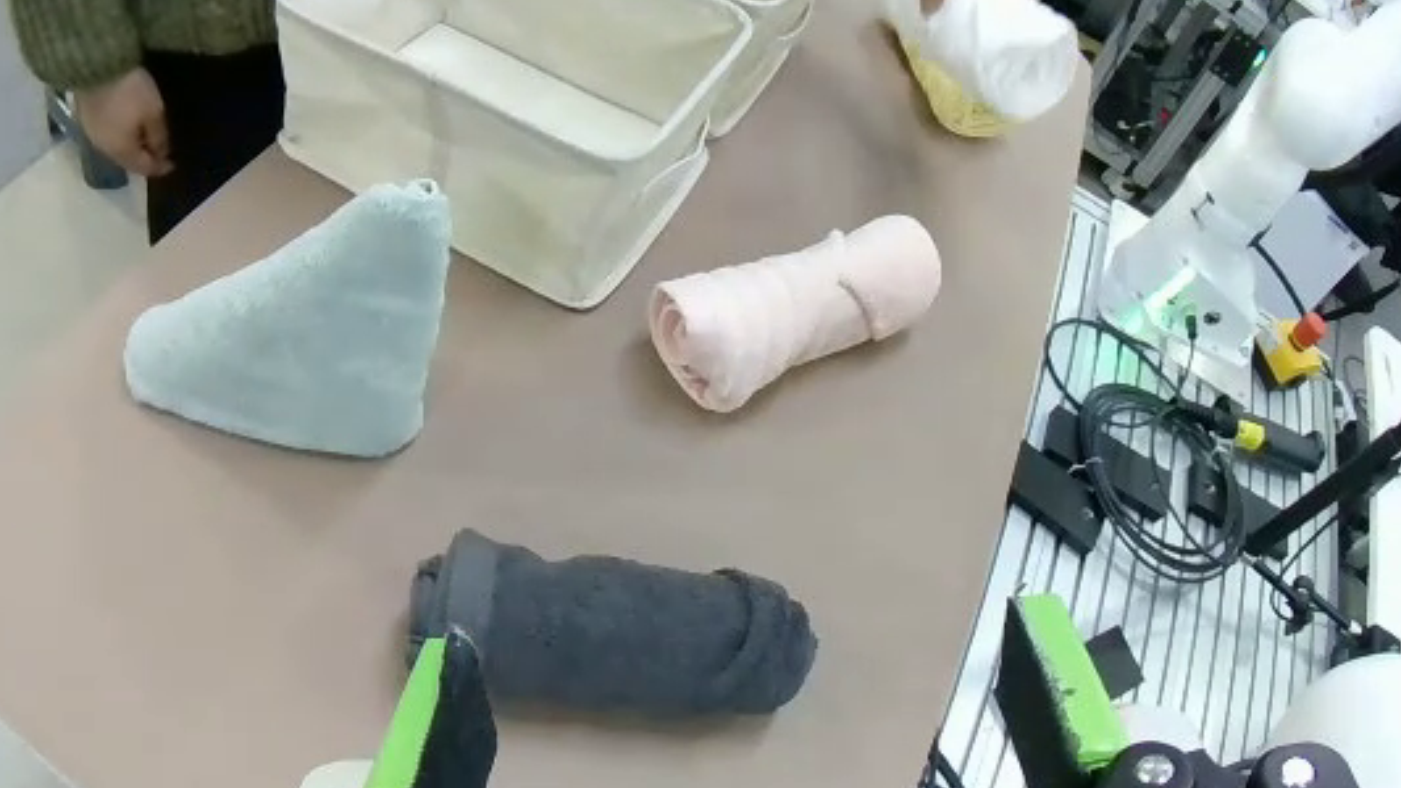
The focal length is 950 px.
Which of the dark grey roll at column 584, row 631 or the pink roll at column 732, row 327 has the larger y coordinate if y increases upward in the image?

the pink roll

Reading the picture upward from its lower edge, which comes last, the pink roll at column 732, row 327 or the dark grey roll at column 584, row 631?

the pink roll

